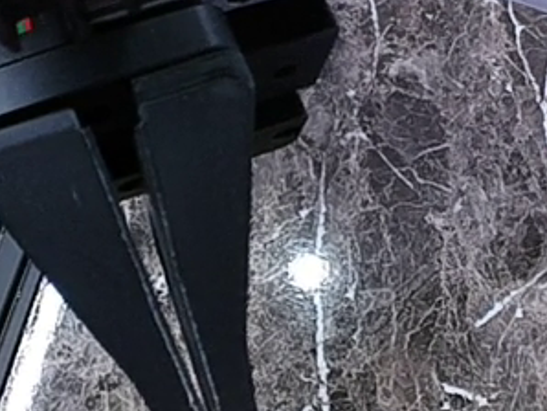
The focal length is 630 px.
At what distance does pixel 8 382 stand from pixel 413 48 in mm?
449

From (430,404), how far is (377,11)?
36.4 centimetres

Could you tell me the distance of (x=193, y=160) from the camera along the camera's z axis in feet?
0.321

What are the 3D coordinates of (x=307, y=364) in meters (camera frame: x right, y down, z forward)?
(0.024, 0.110, 0.428)

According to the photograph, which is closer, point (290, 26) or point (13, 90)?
point (13, 90)

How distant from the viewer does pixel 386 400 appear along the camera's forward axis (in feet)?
1.391

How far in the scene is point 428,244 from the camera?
0.482 m

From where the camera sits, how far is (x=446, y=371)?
17.29 inches

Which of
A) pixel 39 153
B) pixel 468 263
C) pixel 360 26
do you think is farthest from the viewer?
pixel 360 26

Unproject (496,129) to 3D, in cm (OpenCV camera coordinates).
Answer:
(20.2, -6.7, 54.3)

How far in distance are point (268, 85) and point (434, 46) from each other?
1.566ft

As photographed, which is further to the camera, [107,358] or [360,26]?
[360,26]

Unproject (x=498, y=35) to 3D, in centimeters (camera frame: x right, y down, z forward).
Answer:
(23.0, -16.9, 59.6)

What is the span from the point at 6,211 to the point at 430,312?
408 mm

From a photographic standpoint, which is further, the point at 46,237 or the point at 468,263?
the point at 468,263

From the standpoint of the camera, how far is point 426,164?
1.690 ft

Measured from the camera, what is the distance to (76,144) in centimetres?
9.1

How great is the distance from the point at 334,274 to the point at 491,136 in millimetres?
201

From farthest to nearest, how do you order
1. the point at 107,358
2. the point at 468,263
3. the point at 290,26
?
the point at 468,263 → the point at 107,358 → the point at 290,26

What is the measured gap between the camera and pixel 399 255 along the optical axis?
0.474 m

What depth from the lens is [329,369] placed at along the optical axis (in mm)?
429

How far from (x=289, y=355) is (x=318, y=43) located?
0.329 metres

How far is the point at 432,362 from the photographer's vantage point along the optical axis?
1.448ft
